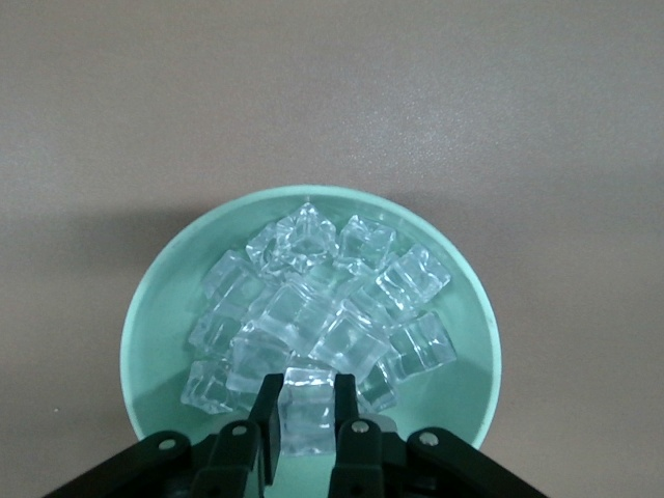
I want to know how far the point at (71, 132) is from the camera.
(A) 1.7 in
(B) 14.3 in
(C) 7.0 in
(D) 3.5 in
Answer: C
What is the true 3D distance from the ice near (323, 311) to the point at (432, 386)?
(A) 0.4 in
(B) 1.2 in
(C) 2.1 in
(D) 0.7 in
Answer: C
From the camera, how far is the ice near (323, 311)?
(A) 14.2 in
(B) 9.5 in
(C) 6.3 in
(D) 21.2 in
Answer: C
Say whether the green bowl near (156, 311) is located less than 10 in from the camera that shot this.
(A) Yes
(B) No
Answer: A
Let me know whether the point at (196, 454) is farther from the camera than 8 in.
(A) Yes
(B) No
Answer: B
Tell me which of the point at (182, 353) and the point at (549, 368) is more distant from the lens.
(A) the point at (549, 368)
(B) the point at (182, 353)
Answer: A
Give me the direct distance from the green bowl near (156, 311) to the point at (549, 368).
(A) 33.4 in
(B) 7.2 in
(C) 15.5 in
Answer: B
